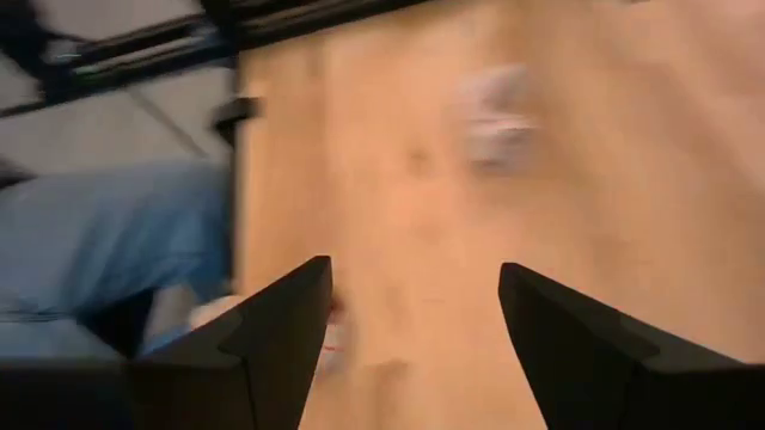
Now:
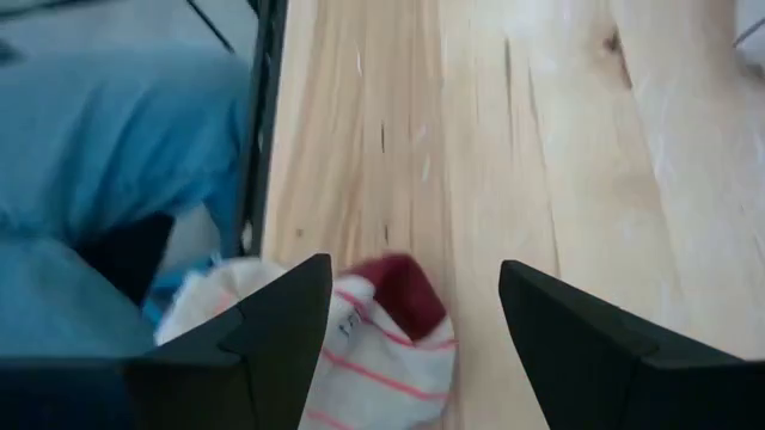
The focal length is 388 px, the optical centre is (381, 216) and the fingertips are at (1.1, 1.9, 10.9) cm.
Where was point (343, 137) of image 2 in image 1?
[282, 217]
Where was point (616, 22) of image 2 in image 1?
[421, 145]
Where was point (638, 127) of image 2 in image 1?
[434, 200]
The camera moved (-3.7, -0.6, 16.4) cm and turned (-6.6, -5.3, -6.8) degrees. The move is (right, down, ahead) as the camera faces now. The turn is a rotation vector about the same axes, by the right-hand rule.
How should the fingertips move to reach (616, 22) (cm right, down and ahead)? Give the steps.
Same point in image 1: (421, 145)
Lens distortion: small
With the camera's turn undone = (421, 145) rotated by (6.6, 5.3, 6.8) degrees = (471, 104)
Disparity in x = 471 - 616 = -145 px
Pixels from centre = 471 - 381 = 90 px
Depth = (focal length × move right - pixels from centre × move ahead) / disparity = (388 × (-3.7) - 90 × 16.4) / (-145) = (-1435.6 - 1476) / (-145) = -2911.6 / (-145) = 20.1 cm
Right of the camera ≈ 12.3 cm
Down from the camera ≈ -10.2 cm
From the fingertips = (right, down, depth) - fingertips = (12.3, -10.2, 20.1) - (1.1, 1.9, 10.9) = (11.2, -12.1, 9.2) cm
Would closing now pinch that exact spot? no
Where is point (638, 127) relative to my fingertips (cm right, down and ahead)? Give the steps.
Same point in image 1: (434, 200)
Lens distortion: small
With the camera's turn undone = (434, 200) rotated by (6.6, 5.3, 6.8) degrees = (476, 163)
Disparity in x = 476 - 638 = -162 px
Pixels from centre = 476 - 381 = 95 px
Depth = (focal length × move right - pixels from centre × move ahead) / disparity = (388 × (-3.7) - 95 × 16.4) / (-162) = (-1435.6 - 1558) / (-162) = -2993.6 / (-162) = 18.5 cm
Right of the camera ≈ 12.4 cm
Down from the camera ≈ -4.3 cm
From the fingertips = (right, down, depth) - fingertips = (12.4, -4.3, 18.5) - (1.1, 1.9, 10.9) = (11.3, -6.2, 7.6) cm
Would closing now pinch that exact spot? no
